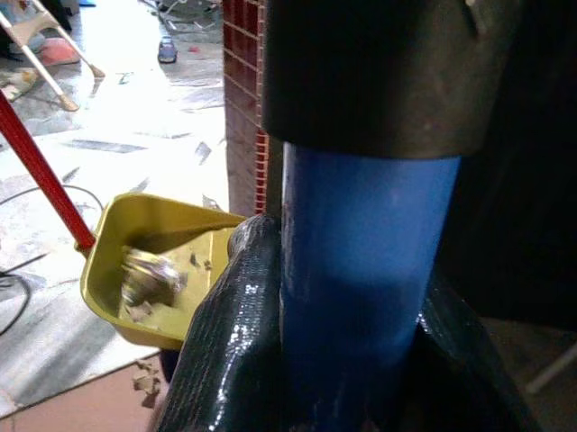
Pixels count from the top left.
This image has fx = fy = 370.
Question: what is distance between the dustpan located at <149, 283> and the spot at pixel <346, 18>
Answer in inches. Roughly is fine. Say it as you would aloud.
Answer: twenty-three inches

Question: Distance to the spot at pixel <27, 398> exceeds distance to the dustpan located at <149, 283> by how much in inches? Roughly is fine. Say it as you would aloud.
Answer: eight inches

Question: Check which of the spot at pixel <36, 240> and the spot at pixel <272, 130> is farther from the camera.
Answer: the spot at pixel <36, 240>

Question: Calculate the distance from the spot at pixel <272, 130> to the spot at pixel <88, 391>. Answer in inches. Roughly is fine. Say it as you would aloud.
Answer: thirty-seven inches

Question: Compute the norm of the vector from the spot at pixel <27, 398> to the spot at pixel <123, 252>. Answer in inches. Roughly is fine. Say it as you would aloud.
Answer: eighteen inches

